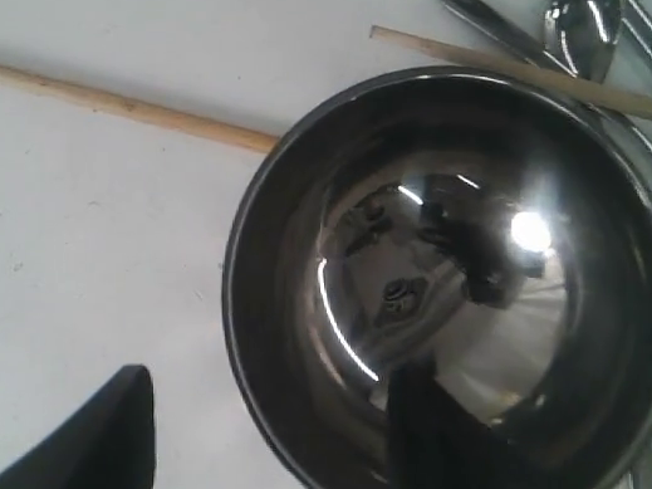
**Question:** Estimate the distance from the fingertips to the steel bowl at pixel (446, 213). Report lengths in inches.
**Answer:** About 4in straight-line.

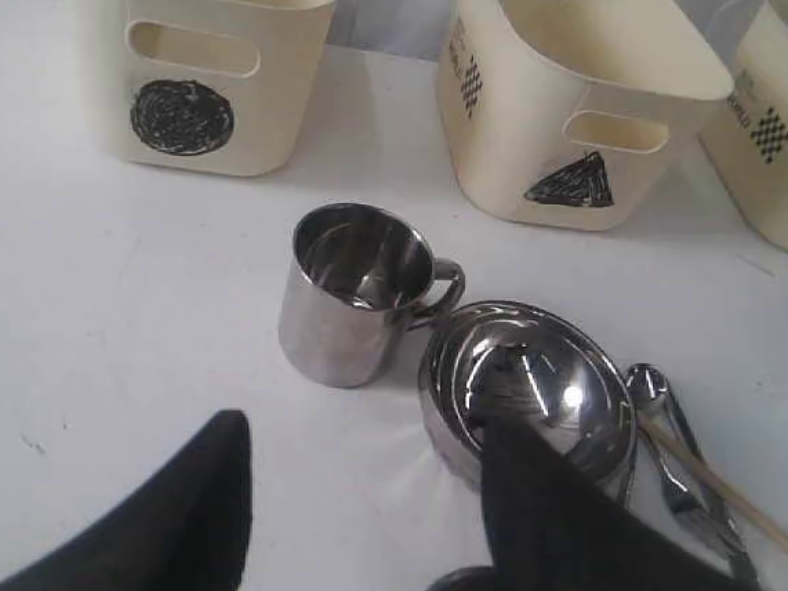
**Question:** Estimate the distance from the fingertips to the chopstick. Report lengths in inches.
**Answer:** About 15in straight-line.

